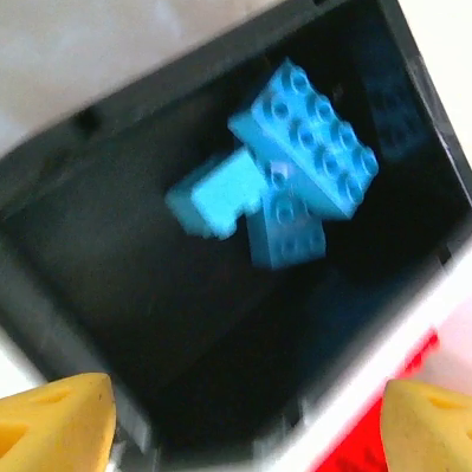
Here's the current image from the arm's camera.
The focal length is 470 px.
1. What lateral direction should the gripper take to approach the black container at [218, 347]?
left
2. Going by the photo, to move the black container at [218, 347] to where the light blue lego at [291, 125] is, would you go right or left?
right
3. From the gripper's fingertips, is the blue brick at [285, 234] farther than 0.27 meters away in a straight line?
no
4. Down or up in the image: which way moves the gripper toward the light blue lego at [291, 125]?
up
